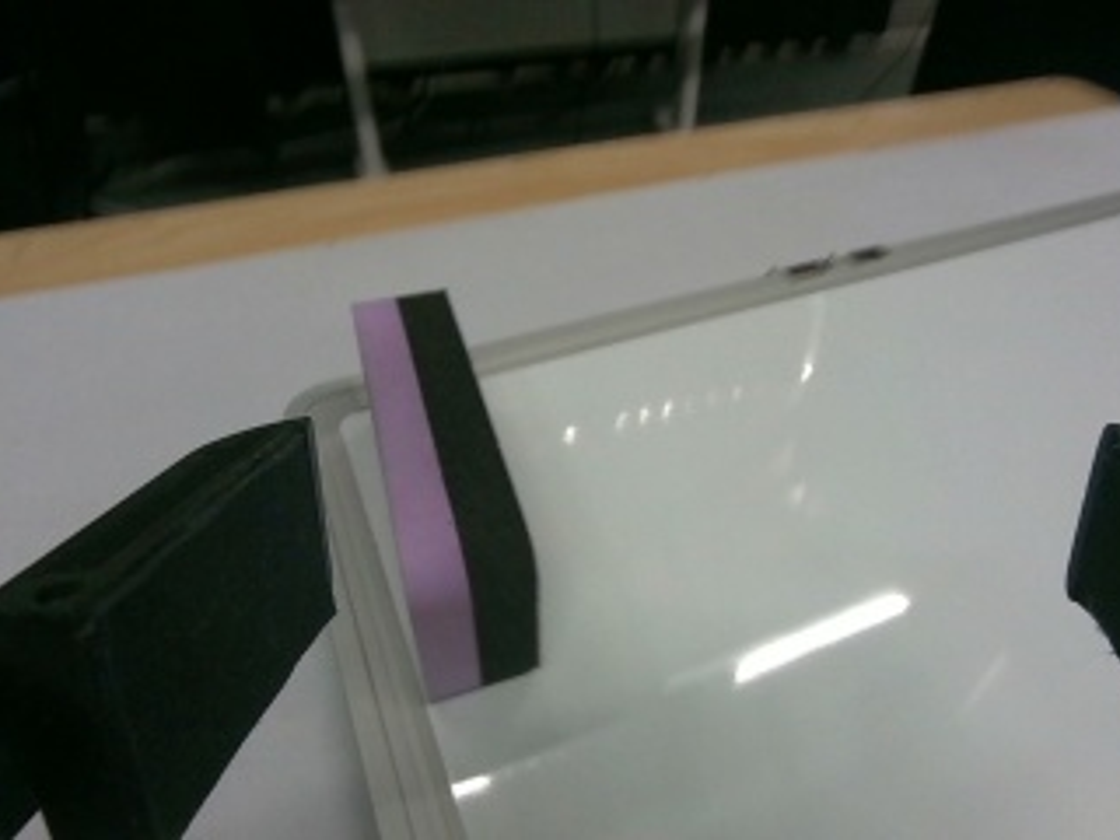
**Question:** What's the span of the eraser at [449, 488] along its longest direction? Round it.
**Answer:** 11 centimeters.

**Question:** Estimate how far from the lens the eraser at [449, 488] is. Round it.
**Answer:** 17 centimeters.

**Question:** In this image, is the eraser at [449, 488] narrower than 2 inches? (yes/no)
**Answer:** Yes.

